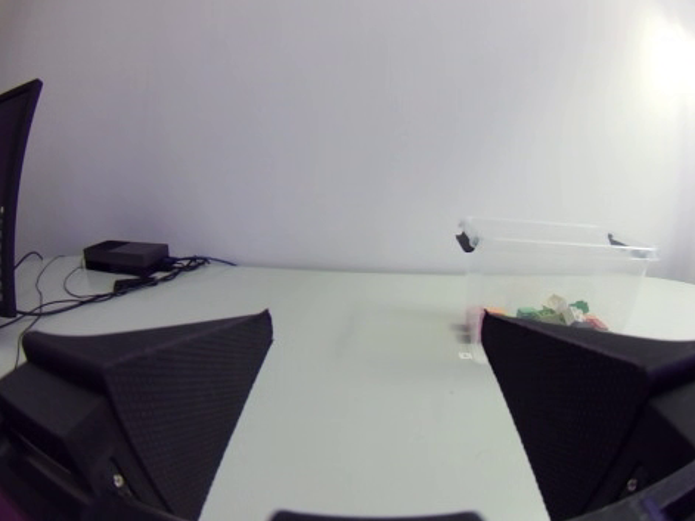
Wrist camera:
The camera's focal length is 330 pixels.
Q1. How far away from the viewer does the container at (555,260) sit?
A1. 33.7 centimetres

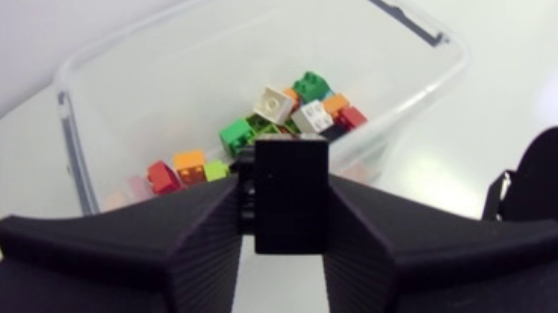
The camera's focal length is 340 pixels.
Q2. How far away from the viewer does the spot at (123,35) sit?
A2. 24.3 centimetres

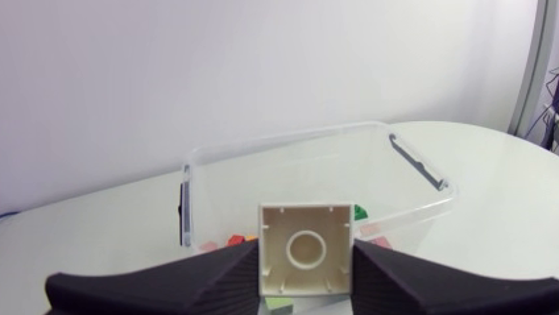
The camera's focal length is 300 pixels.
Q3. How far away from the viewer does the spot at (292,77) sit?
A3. 65.2 centimetres

